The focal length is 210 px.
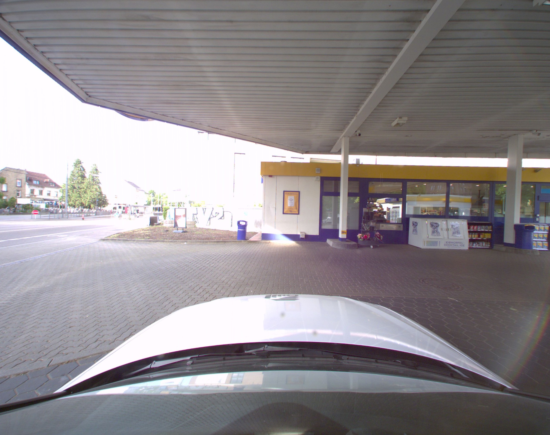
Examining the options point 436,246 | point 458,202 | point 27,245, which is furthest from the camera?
point 458,202

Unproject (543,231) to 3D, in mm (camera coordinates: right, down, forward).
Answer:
(10892, 618, 8452)

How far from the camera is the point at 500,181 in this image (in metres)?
9.05

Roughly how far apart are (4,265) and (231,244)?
271 inches

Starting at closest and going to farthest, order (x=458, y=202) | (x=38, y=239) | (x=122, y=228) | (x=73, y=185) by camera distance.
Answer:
1. (x=38, y=239)
2. (x=458, y=202)
3. (x=122, y=228)
4. (x=73, y=185)

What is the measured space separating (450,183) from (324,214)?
5.82m

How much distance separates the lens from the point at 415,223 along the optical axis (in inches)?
343

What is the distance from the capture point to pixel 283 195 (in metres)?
9.37

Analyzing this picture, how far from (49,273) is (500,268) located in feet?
40.2

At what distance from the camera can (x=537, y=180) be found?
8.90 m

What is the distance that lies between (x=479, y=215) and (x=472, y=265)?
5.15 m

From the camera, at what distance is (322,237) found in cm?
936

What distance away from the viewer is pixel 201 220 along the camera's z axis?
1827 centimetres

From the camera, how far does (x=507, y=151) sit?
8.42 metres

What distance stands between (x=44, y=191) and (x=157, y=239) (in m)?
90.8

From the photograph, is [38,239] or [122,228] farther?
[122,228]

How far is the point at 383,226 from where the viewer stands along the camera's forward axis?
9255 millimetres

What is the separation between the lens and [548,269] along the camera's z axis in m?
5.75

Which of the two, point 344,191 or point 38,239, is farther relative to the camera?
point 38,239

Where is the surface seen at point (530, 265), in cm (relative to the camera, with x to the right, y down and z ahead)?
(746, 144, 610)

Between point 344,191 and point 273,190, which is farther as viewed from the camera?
point 273,190

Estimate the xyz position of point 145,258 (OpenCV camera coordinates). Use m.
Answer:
(-4.41, 1.38, 6.81)

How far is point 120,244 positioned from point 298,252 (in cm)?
884
